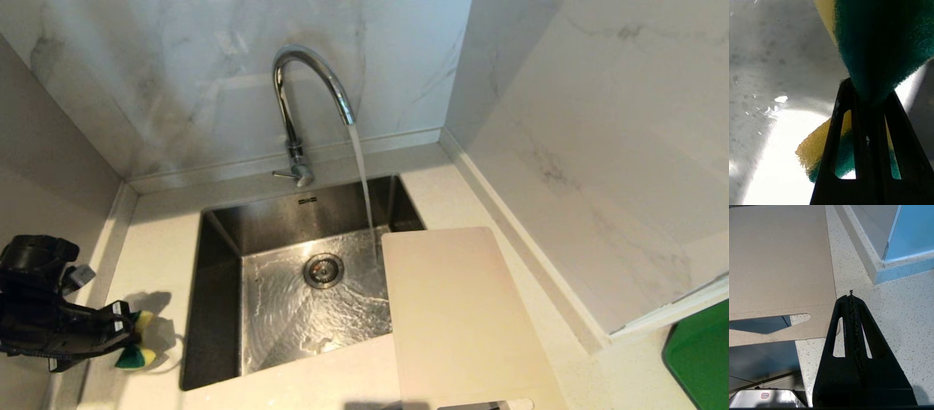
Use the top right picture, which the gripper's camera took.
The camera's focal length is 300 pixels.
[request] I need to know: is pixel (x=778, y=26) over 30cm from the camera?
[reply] no
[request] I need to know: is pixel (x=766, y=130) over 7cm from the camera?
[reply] yes
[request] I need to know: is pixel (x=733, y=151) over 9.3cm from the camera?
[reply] yes
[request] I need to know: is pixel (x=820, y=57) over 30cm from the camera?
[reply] no
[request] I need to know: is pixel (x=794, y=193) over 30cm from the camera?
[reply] no
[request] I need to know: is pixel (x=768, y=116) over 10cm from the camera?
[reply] yes
